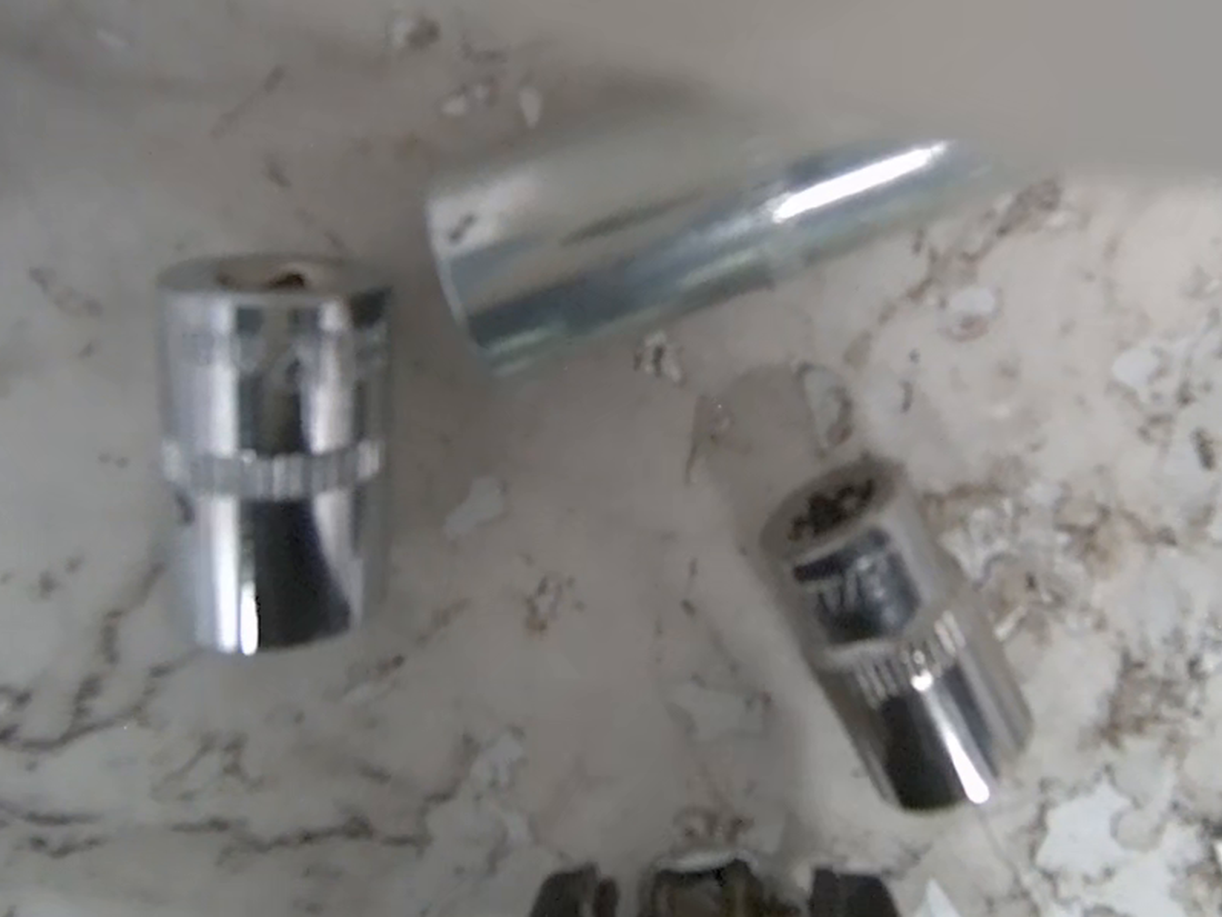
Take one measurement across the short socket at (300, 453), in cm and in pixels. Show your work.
Physical size: about 1.6 cm
Endpoints: (161, 457), (386, 452)
Apparent size = sqrt((386 - 161)^2 + (457 - 452)^2) = 225 px
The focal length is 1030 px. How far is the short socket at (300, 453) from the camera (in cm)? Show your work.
Depth = focal length * physical size / apparent size = 1030 * 1.6 / 225 = 7.3 cm
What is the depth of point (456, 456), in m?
0.09
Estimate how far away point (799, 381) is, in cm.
9.4
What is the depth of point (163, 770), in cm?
9.6
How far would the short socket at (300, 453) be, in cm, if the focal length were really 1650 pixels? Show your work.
Depth = focal length * physical size / apparent size = 1650 * 1.6 / 225 = 11.7 cm
